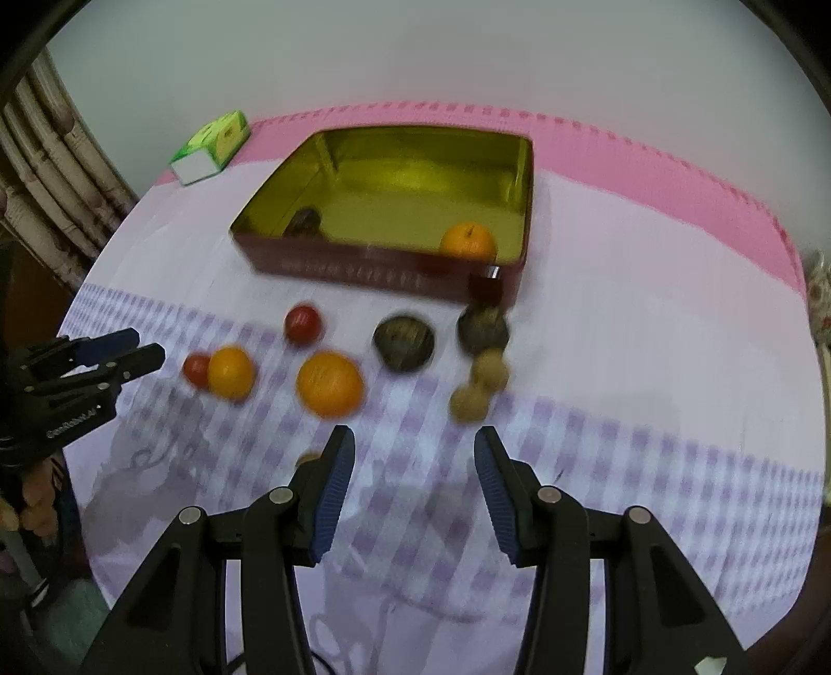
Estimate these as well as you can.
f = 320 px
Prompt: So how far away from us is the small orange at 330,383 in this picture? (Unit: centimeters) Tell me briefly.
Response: The camera is separated from the small orange at 330,383 by 17.8 centimeters.

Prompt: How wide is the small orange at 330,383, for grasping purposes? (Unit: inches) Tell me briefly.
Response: The span of the small orange at 330,383 from edge to edge is 1.6 inches.

